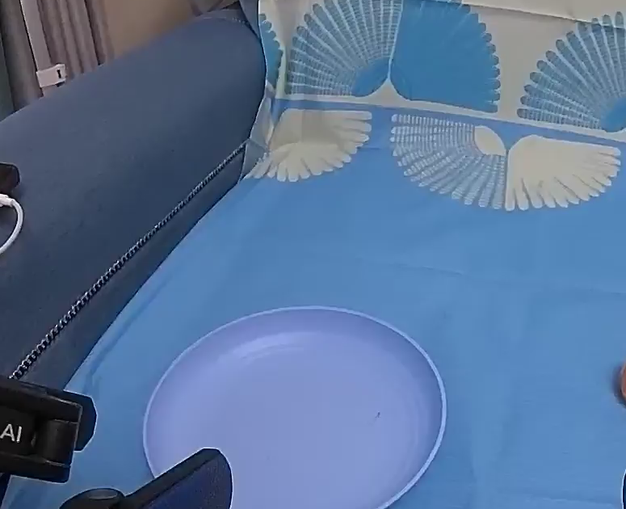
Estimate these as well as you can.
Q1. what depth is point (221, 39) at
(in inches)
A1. 28.5

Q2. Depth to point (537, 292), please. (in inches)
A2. 19.1

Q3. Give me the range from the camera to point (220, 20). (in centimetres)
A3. 77.2

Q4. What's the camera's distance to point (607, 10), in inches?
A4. 23.6

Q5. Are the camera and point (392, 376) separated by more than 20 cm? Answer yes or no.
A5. Yes.

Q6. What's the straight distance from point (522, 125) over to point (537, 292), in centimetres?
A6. 28.3

